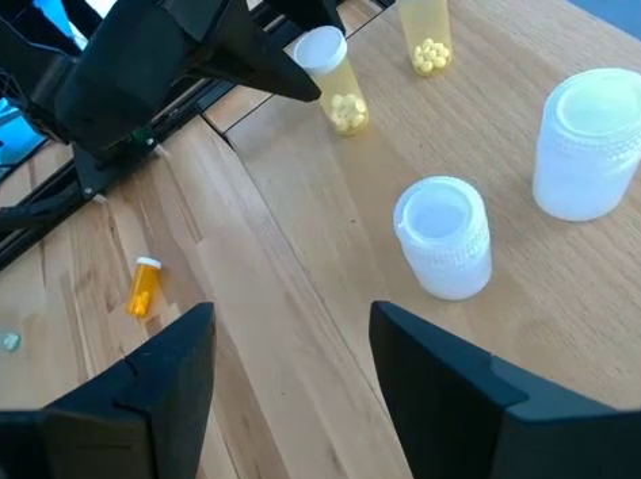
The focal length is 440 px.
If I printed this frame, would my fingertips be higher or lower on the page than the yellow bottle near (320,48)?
lower
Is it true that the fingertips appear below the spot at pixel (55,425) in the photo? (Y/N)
N
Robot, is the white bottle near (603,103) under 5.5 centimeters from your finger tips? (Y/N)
N
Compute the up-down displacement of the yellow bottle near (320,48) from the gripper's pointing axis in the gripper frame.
7.1 centimeters up
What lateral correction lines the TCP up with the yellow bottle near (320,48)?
2.1 centimeters to the right
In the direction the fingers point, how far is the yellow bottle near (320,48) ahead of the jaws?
14.5 centimeters
